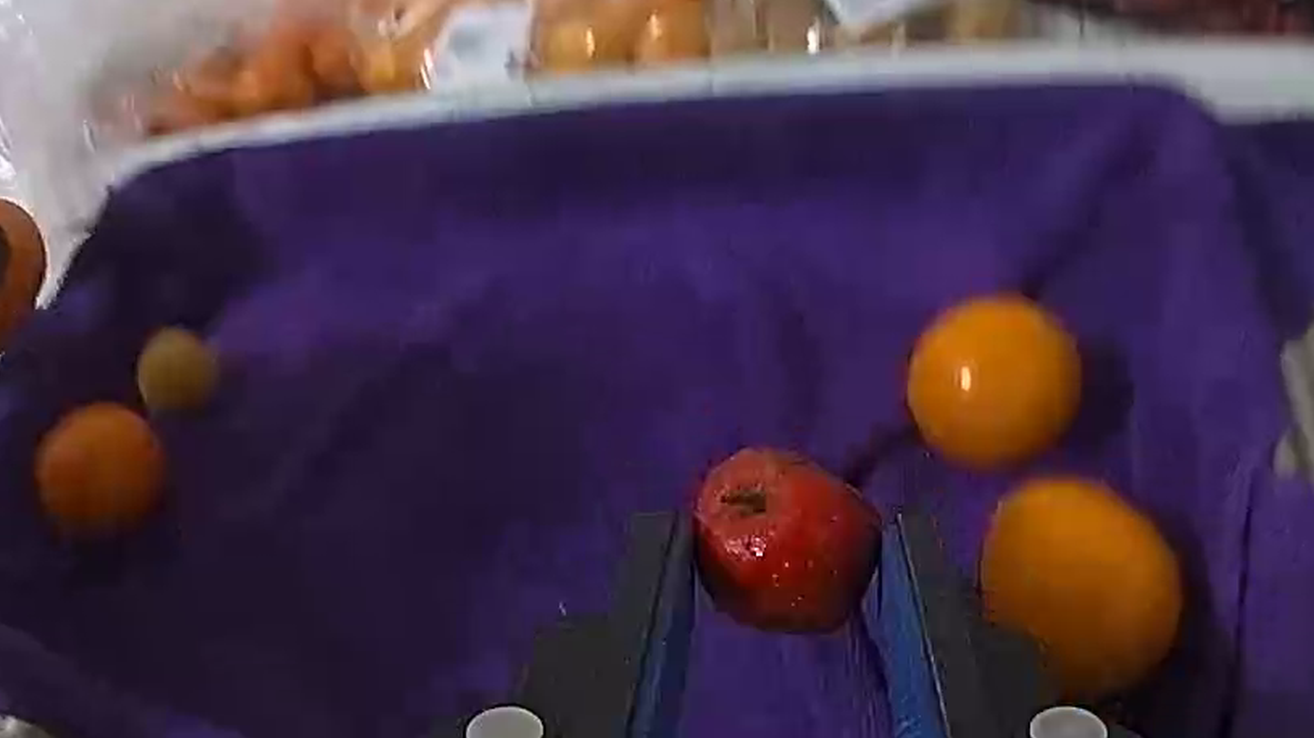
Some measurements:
[request] will need to grip the small red apple, how wide is it
1) 117 millimeters
2) 21 millimeters
3) 66 millimeters
4) 37 millimeters
[reply] 2)
[request] Between the small red apple and the greenish fruit, which is nearer the lens?
1) the greenish fruit
2) the small red apple
[reply] 2)
[request] Tell me the distance from the camera to the towel.
1) 97 millimeters
2) 167 millimeters
3) 286 millimeters
4) 57 millimeters
[reply] 3)
